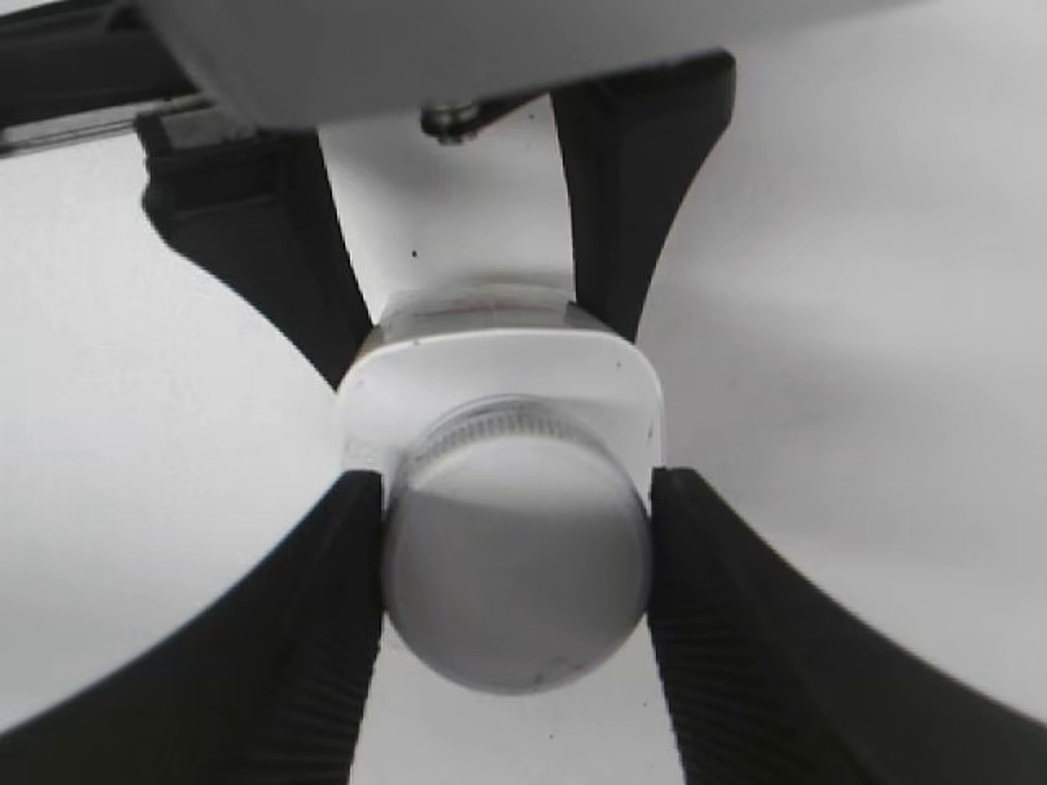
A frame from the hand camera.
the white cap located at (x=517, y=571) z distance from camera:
108 mm
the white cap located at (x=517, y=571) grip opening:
36 mm
